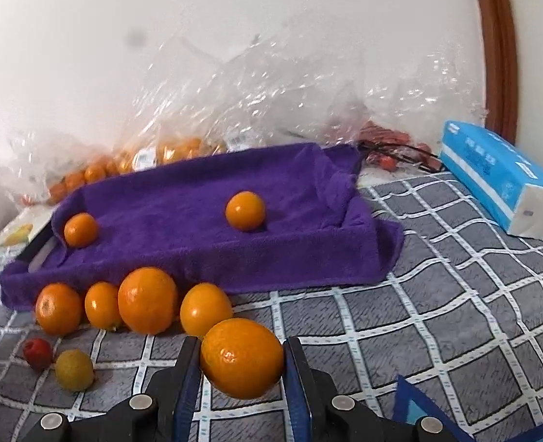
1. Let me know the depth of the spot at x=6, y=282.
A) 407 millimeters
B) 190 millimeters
B
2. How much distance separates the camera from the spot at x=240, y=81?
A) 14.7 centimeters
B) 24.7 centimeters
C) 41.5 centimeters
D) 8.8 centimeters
C
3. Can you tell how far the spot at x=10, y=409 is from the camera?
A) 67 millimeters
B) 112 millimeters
B
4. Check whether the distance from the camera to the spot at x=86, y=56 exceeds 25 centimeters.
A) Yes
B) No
A
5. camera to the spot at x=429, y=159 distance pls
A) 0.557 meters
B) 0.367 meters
B
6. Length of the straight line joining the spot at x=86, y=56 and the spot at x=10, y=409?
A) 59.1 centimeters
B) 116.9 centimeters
A
